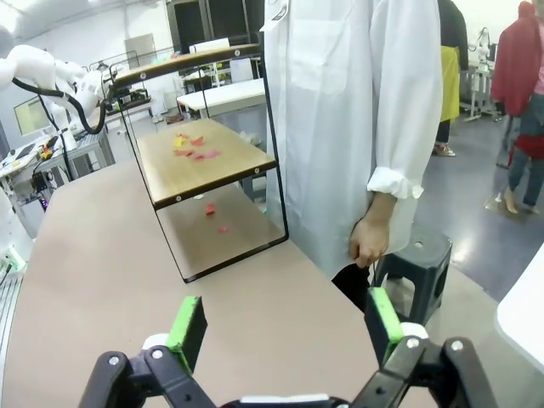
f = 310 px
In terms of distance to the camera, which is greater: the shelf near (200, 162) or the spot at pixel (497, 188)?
The spot at pixel (497, 188).
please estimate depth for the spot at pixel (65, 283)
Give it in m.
0.53 m.
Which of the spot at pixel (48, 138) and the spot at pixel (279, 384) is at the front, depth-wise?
The spot at pixel (279, 384).
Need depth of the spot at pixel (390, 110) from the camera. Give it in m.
0.47 m.
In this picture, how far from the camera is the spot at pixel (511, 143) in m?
2.00 m.
